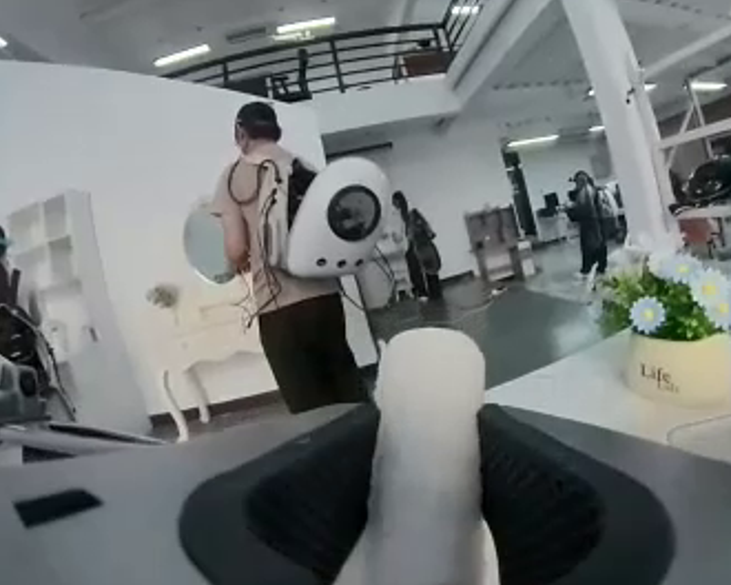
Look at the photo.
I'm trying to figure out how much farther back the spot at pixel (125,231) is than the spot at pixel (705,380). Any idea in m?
2.07
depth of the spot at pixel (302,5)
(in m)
5.37
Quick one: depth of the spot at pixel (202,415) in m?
2.50
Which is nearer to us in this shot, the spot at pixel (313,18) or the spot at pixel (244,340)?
spot at pixel (244,340)
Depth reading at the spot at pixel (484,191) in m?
5.04
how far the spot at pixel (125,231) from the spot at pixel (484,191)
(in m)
4.78
